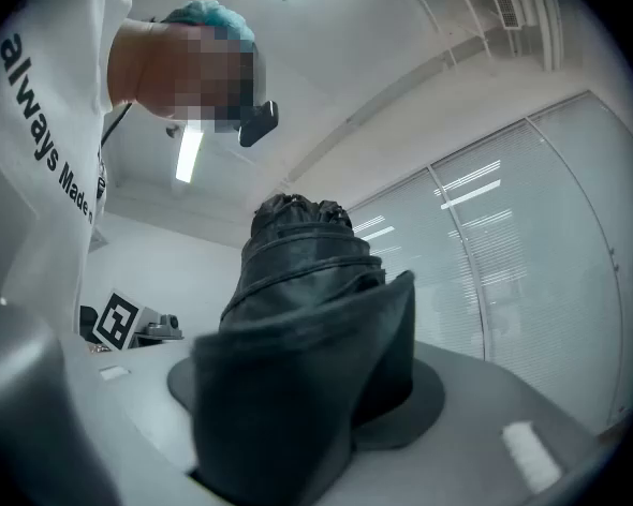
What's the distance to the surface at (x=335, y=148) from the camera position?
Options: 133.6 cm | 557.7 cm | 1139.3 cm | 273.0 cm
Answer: 273.0 cm
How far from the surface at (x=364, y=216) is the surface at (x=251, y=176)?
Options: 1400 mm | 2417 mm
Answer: 2417 mm
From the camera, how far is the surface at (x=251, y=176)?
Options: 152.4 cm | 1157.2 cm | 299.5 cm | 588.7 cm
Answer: 299.5 cm
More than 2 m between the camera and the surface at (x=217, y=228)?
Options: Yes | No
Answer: Yes
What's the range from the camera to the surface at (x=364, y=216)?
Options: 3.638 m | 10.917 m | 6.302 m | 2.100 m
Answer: 2.100 m
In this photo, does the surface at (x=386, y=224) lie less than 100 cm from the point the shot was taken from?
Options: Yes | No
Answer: No
